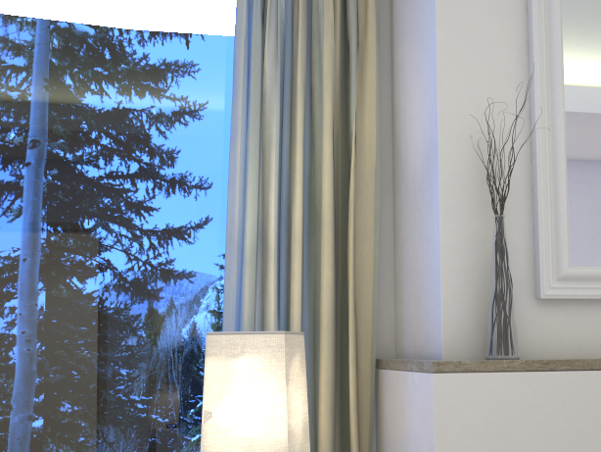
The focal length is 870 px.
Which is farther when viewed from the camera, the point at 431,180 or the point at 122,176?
the point at 122,176

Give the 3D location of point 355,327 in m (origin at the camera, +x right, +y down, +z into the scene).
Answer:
(0.15, 0.28, 2.35)

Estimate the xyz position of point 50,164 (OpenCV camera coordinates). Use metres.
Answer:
(-0.69, -0.17, 2.42)

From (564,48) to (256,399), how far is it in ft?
3.89

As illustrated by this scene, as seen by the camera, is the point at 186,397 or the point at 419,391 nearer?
the point at 419,391

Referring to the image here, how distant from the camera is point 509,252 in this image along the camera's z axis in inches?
84.3

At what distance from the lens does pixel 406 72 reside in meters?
2.41

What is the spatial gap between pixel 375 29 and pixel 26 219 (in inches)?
43.4

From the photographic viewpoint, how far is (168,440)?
237cm

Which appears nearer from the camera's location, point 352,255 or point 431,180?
point 431,180

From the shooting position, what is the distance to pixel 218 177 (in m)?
2.50

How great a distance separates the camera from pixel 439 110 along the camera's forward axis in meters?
2.16

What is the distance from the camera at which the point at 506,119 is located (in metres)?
2.19

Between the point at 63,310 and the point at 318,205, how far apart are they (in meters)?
0.75

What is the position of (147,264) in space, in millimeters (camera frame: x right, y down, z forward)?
(-427, 108, 2429)

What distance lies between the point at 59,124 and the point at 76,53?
0.68 ft

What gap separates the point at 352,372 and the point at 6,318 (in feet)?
3.09

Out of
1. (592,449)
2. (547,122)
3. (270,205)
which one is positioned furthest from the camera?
(270,205)

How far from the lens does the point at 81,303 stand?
2.38 metres

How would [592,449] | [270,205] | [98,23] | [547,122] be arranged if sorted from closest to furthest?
1. [592,449]
2. [547,122]
3. [270,205]
4. [98,23]

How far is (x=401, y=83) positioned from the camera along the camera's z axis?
8.05ft

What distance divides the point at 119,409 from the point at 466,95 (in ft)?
4.07

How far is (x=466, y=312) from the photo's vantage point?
2099 millimetres
